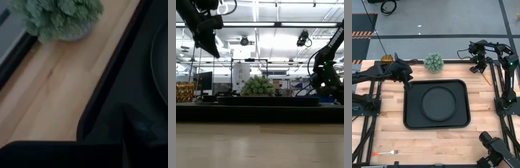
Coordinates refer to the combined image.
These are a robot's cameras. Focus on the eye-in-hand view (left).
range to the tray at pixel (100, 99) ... 273 millimeters
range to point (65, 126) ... 284 millimeters
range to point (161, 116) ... 254 millimeters
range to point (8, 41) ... 349 millimeters
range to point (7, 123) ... 305 millimeters
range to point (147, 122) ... 71 millimeters
